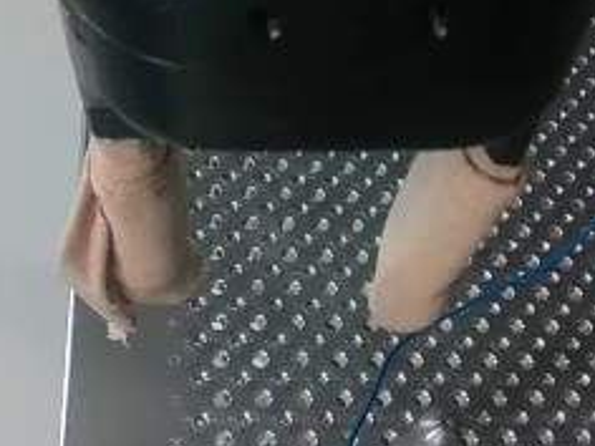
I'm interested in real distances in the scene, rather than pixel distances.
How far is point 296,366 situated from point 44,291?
13.4 cm

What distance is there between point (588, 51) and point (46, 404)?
0.434 meters

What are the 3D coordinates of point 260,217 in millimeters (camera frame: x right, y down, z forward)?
(-20, -3, 427)

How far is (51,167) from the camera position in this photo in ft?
1.391

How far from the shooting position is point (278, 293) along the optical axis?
40.4 centimetres

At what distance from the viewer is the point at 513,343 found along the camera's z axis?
1.372 ft

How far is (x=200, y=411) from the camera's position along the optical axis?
0.363m

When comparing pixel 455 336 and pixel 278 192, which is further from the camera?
pixel 278 192

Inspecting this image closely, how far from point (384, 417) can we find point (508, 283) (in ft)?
0.369

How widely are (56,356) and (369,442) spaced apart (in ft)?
0.513

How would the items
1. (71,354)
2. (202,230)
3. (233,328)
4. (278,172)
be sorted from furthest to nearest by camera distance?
(278,172)
(202,230)
(233,328)
(71,354)

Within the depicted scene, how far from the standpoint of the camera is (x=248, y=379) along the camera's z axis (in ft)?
1.238

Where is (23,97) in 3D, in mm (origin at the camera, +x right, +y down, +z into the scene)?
(-162, -75, 446)

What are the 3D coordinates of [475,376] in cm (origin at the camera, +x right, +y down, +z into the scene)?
(9.1, 7.9, 40.4)

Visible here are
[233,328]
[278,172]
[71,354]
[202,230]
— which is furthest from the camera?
[278,172]

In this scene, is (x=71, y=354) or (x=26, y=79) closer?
(x=71, y=354)

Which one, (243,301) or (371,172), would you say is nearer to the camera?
(243,301)

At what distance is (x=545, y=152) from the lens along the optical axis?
1.631ft

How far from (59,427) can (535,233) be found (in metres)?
0.288

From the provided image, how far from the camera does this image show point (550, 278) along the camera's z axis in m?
0.449

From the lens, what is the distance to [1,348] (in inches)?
14.29

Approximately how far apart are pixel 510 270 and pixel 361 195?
0.094 meters

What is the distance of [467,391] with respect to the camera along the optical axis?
396 millimetres
